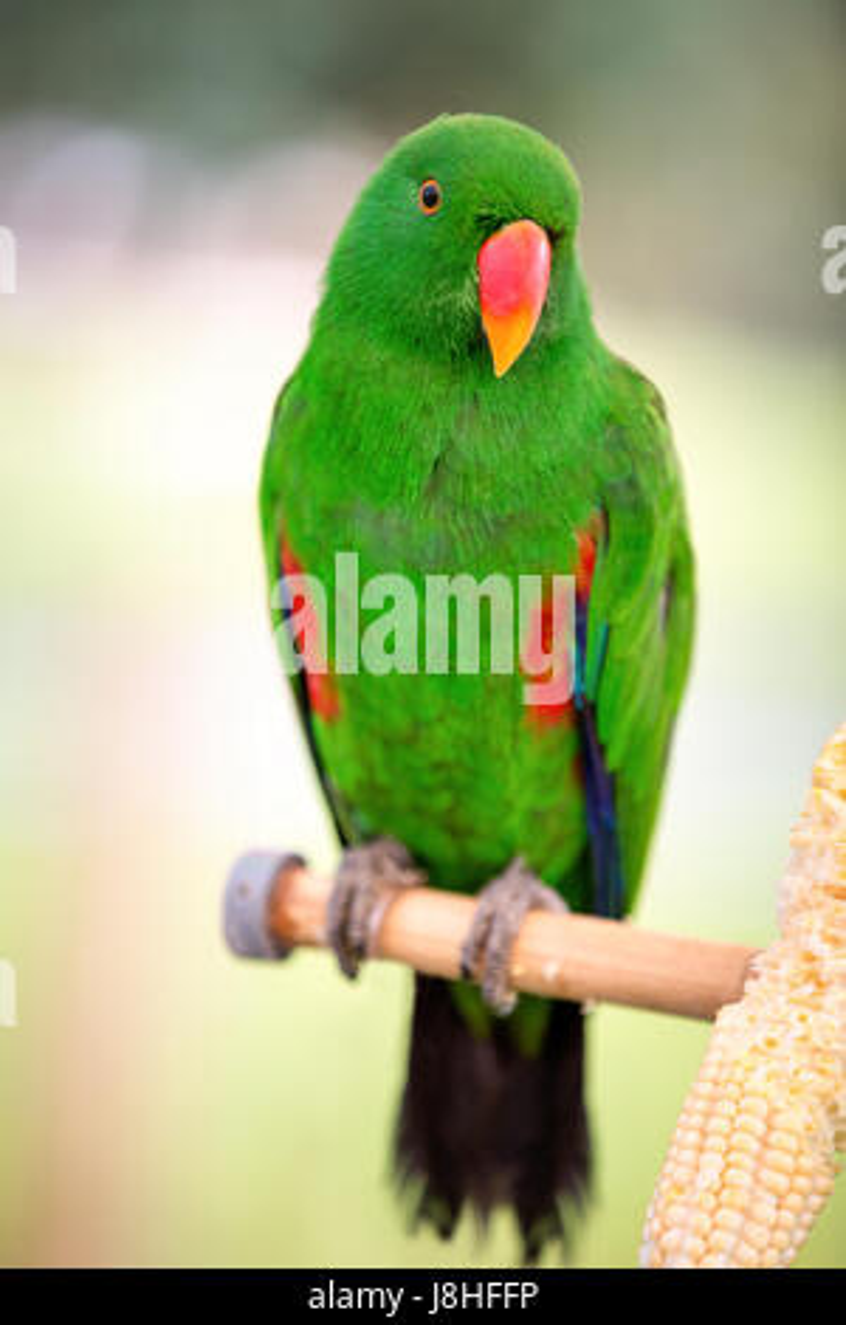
Question: Does the light wood dowel sit beyond the 100 centimetres mark from the camera? Return a boolean.
Answer: false

Question: Find the depth of the green parrot. Report lengths in cm. Just the number.
Answer: 60.2

Question: Straight-line distance, the light wood dowel at (534, 951) to the green parrot at (455, 751) (cm)? Just the number.
Answer: 7.1

Question: Tell me the distance from the viewpoint to the spot at (258, 1002). Report lengths in cm. Just the number.
Answer: 80.5

Question: Estimate the camera's range to the spot at (111, 584). Report lengths in cm. Just the number.
Answer: 79.1

